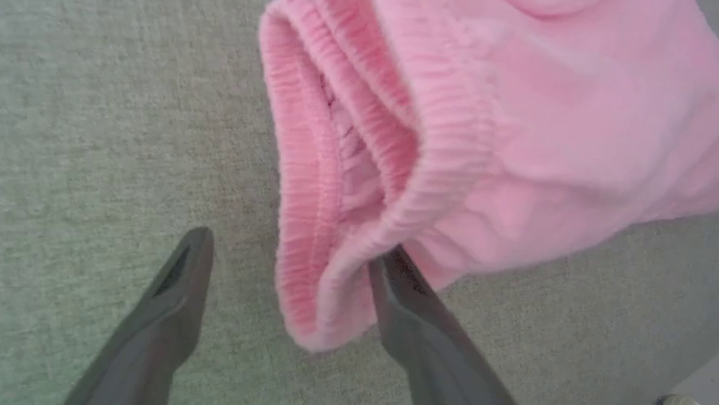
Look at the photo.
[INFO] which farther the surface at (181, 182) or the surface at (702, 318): The surface at (702, 318)
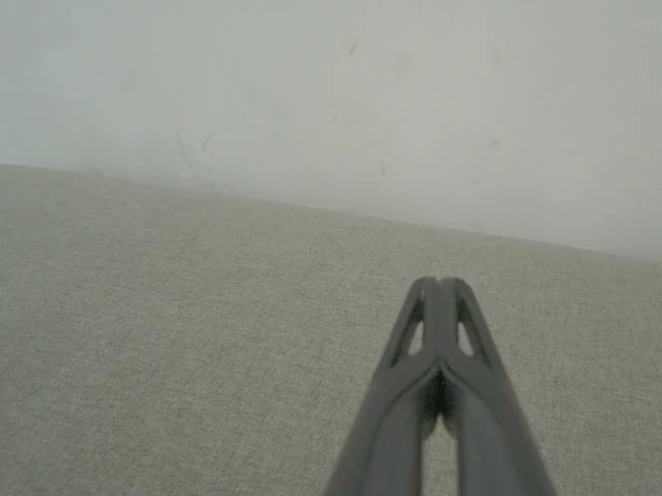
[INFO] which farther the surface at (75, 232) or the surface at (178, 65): The surface at (178, 65)
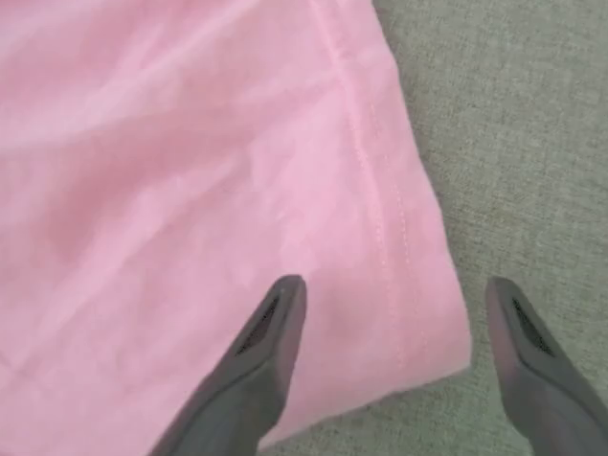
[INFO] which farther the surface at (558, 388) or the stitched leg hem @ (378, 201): The stitched leg hem @ (378, 201)
